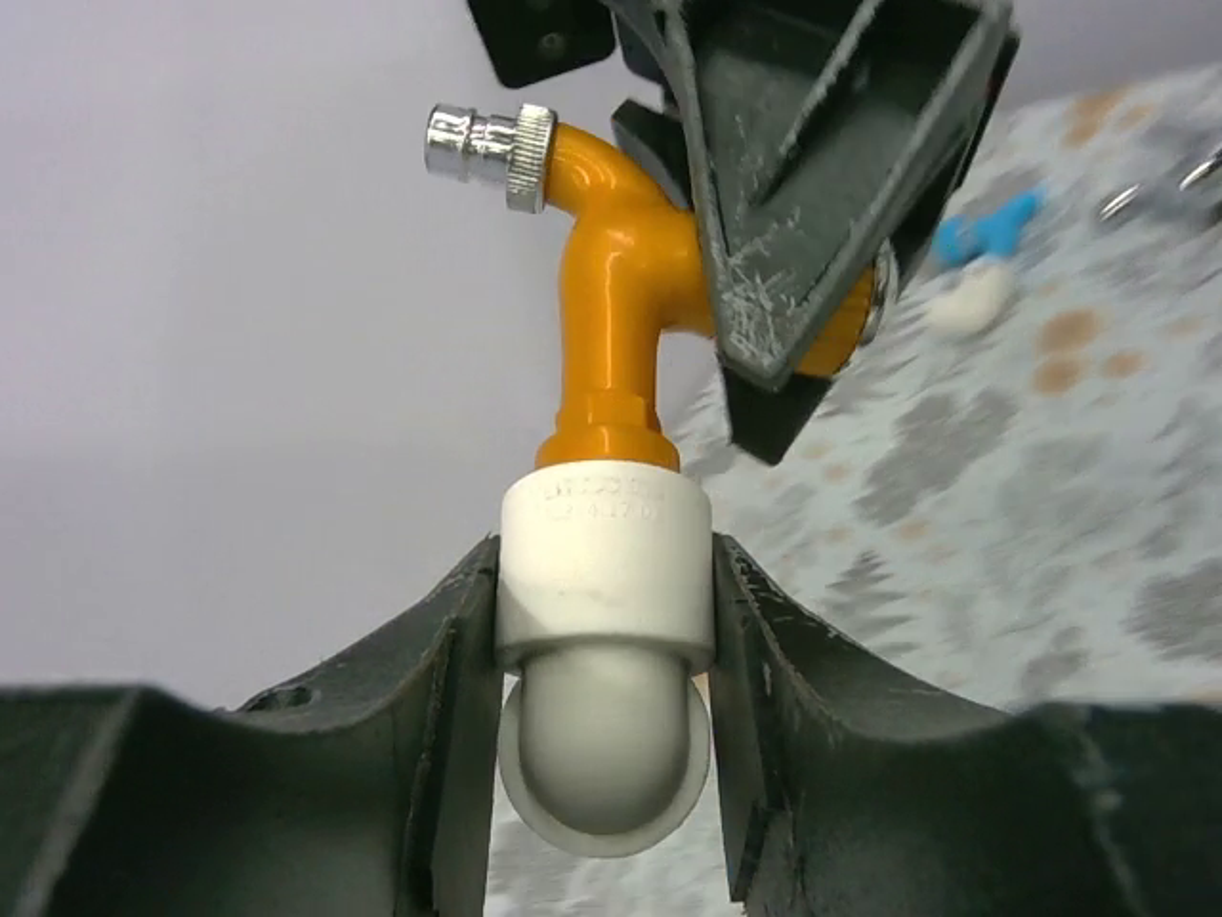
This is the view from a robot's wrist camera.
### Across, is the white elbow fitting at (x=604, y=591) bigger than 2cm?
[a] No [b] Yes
b

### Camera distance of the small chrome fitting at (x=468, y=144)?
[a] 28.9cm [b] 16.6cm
b

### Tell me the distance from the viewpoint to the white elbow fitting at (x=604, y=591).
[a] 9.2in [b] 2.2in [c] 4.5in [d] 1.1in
c

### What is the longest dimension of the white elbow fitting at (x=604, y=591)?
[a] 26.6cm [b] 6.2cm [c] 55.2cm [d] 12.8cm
b

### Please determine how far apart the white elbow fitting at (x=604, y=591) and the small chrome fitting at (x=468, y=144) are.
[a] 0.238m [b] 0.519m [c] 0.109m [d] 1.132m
c

